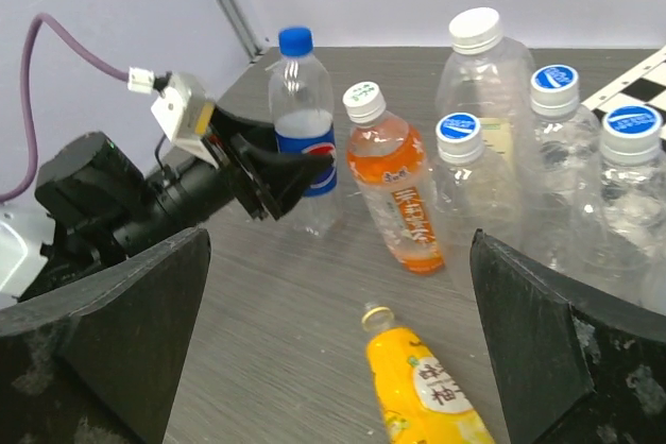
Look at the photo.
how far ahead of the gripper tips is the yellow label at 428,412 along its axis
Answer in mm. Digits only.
8

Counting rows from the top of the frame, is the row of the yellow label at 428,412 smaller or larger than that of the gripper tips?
larger

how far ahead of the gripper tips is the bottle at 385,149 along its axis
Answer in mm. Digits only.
177

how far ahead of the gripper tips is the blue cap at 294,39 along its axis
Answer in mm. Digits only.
271

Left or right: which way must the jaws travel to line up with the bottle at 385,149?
right

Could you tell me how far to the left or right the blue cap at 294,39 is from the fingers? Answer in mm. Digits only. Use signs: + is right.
-42

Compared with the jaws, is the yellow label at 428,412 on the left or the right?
right

